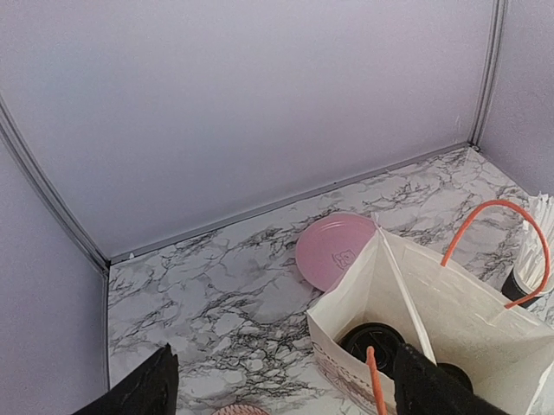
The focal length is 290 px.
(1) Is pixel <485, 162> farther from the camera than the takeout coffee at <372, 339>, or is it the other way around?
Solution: pixel <485, 162>
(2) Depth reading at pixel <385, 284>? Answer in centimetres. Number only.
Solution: 30.3
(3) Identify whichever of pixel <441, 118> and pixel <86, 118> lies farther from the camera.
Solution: pixel <441, 118>
